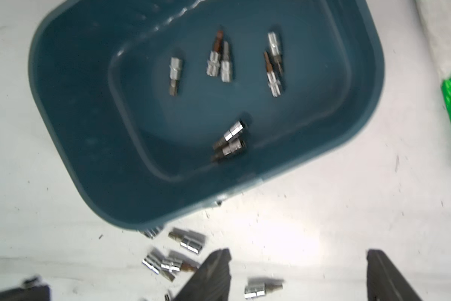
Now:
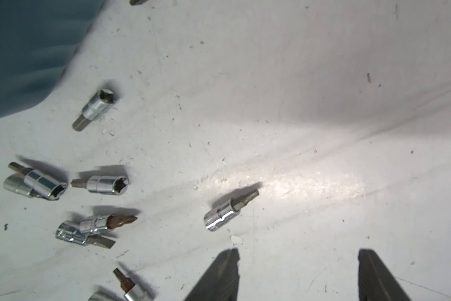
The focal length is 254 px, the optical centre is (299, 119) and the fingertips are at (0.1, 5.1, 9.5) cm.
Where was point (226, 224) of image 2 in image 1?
[256, 298]
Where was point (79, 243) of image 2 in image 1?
[154, 271]
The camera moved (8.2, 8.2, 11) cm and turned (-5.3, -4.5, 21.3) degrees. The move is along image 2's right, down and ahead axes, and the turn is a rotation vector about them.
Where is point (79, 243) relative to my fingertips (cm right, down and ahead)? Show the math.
In image 1: (154, 271)
Lens distortion: small
Corrected for the turn = (154, 271) rotated by (5.3, 4.5, -21.3) degrees = (240, 271)
Disparity in x = 240 - 79 = 161 px
Pixels from centre = 240 - 299 = -59 px
Depth = (focal length * move right - pixels from centre * move ahead) / disparity = (254 * 8.2 - (-59) * 11) / 161 = (2082.8 - (-649)) / 161 = 2731.8 / 161 = 17.0 cm
Right of the camera: about -14.8 cm
Down from the camera: about 7.8 cm
From the fingertips = (right, down, depth) - fingertips = (-14.8, 7.8, 17.0) - (0.1, 5.1, 9.5) = (-14.9, 2.7, 7.5) cm
If I closed now, would that point be between the fingertips? no
